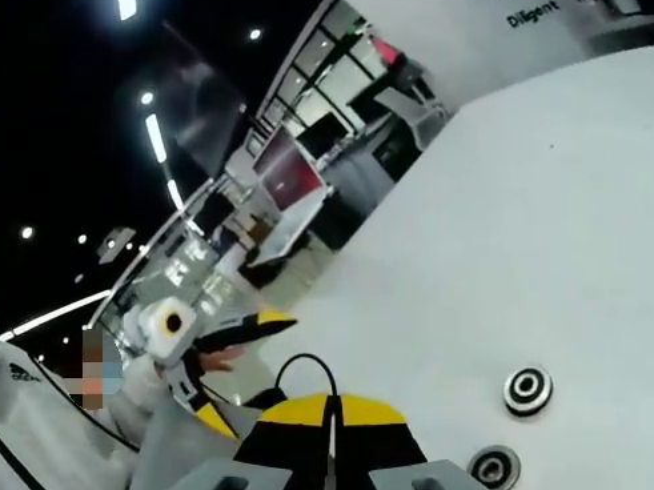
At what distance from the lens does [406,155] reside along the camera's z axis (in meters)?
2.187

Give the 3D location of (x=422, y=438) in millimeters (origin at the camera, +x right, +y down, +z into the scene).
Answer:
(88, 178, 203)

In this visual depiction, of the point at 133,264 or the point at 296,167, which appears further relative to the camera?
the point at 133,264

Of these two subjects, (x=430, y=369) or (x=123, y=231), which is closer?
(x=430, y=369)

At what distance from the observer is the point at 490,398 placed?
18.8cm

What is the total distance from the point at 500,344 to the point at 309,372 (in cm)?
29.0

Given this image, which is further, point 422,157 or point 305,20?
point 305,20

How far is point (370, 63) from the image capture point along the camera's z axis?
284.7 cm

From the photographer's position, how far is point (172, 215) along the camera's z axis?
4850mm

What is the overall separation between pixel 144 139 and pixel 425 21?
3.345 meters

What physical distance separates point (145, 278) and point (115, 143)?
294.1 cm

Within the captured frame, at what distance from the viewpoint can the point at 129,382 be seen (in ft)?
0.929

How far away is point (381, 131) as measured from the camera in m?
2.098

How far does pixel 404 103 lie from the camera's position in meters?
1.869

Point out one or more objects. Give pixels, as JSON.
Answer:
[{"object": "ring", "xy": [307, 373]}]

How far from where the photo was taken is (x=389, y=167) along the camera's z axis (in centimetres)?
212.7

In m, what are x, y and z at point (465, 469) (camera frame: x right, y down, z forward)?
(0.111, 0.179, 0.151)

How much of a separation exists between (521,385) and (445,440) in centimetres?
8.3
